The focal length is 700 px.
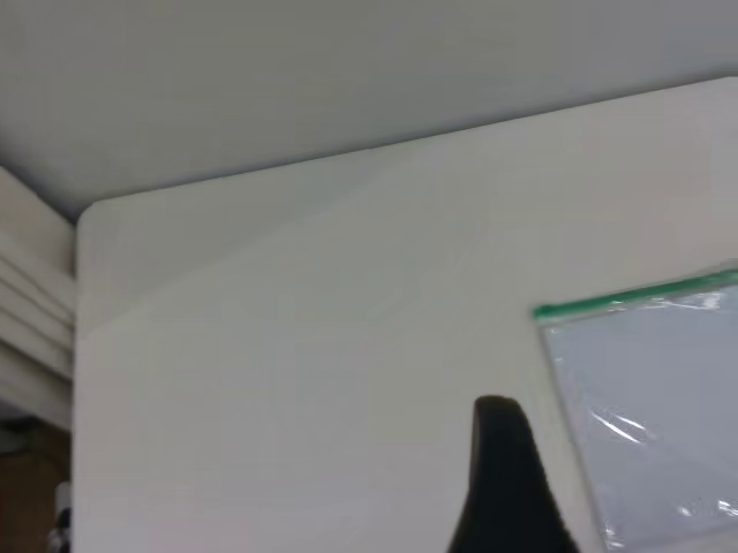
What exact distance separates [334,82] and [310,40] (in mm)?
64

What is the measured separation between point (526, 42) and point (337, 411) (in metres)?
0.413

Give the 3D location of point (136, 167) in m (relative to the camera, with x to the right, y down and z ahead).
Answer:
(-0.264, -0.130, 0.783)

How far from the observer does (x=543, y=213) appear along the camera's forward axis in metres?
0.754

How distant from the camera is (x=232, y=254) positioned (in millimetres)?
775

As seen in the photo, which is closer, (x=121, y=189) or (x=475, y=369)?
(x=475, y=369)

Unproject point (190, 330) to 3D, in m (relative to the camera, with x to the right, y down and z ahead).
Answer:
(-0.196, 0.048, 0.746)

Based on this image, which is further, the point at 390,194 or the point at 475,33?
the point at 390,194

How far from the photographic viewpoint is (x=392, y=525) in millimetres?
651

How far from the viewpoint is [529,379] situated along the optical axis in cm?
68.9

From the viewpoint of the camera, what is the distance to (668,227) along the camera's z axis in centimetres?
73.1

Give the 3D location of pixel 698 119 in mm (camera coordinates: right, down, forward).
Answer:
(351, -182, 779)

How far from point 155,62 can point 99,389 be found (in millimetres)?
332

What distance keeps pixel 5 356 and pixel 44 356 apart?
0.037 metres

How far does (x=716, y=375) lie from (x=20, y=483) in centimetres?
140.9

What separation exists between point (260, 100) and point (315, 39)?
9.6 cm

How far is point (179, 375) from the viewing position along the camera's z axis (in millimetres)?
728

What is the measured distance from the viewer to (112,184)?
0.804m

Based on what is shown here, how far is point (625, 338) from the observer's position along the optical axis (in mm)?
692

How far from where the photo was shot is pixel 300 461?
2.237 feet
